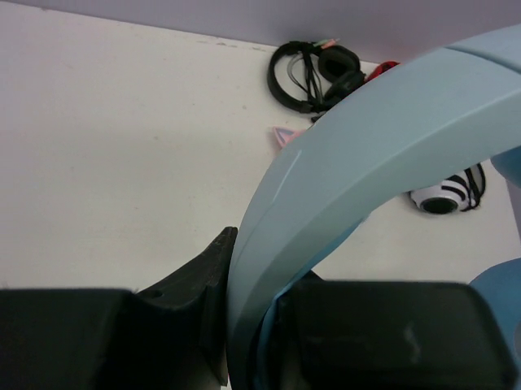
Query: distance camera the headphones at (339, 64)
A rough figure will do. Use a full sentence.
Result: The headphones at (339, 64) sits 26 inches from the camera.
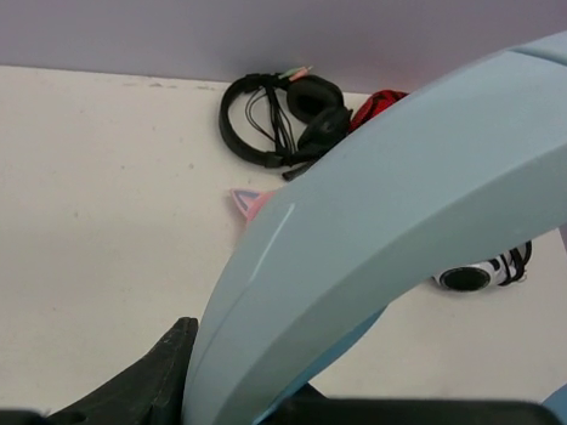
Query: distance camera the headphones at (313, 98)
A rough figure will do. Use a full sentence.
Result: The headphones at (313, 98) sits 28 inches from the camera.
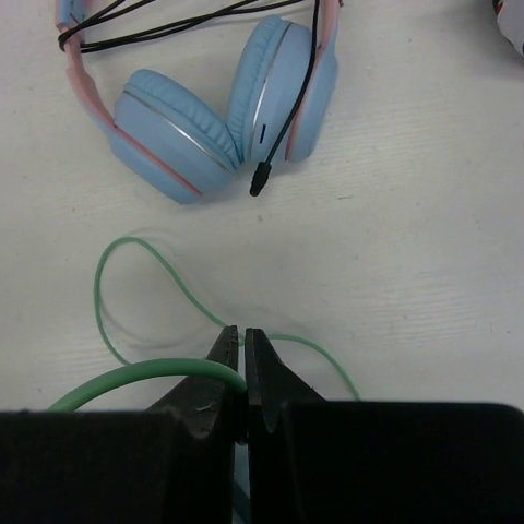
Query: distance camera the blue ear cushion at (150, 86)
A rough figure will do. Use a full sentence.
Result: The blue ear cushion at (150, 86) sits 9 inches from the camera.
